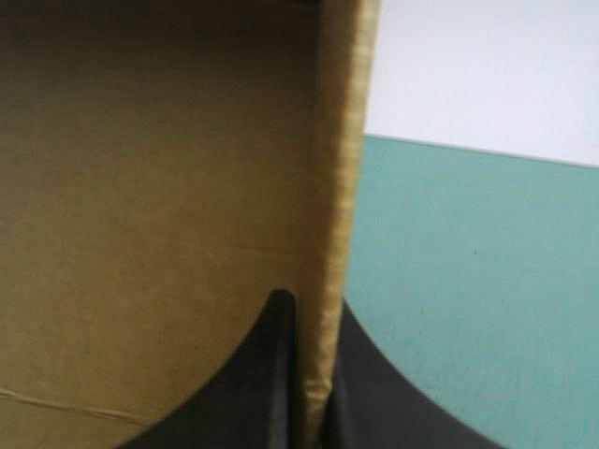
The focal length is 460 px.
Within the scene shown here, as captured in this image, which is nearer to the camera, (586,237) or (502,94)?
(586,237)

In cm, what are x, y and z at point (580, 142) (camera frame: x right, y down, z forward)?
(32.2, -6.9, 53.4)

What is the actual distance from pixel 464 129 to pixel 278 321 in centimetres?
51.1

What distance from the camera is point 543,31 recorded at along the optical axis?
54.5 centimetres

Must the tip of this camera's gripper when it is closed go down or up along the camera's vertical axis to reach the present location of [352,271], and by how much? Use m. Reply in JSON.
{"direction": "down", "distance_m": 0.037}

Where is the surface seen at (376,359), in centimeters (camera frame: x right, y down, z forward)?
(1.4, 2.9, 8.6)

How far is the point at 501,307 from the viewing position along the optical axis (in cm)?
44.0

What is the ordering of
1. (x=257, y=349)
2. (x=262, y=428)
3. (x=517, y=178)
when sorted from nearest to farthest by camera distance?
(x=262, y=428) < (x=257, y=349) < (x=517, y=178)

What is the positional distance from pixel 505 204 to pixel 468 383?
0.198 meters

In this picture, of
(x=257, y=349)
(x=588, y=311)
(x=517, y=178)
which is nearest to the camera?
(x=257, y=349)

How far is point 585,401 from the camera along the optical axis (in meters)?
0.392

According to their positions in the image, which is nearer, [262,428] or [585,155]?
[262,428]

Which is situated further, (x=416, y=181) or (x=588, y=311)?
(x=416, y=181)

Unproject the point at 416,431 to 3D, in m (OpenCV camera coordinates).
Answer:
(0.016, 0.031, 0.062)

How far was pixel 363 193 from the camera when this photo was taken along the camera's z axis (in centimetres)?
51.7

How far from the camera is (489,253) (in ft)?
1.541

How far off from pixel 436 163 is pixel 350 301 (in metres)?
0.199

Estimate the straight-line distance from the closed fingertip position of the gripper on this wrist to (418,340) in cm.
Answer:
33.7

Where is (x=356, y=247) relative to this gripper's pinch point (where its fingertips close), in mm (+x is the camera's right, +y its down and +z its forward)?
(58, 14, 358)

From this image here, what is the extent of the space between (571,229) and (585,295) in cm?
7.2

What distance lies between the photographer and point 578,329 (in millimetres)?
425

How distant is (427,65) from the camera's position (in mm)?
578

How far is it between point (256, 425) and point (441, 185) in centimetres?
48.6

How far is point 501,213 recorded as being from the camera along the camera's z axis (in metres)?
0.495

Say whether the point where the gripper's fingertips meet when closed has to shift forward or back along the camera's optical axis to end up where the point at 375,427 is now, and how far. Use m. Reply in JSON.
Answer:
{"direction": "back", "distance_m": 0.058}

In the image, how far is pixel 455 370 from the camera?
0.411 m

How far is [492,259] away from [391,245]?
0.100 m
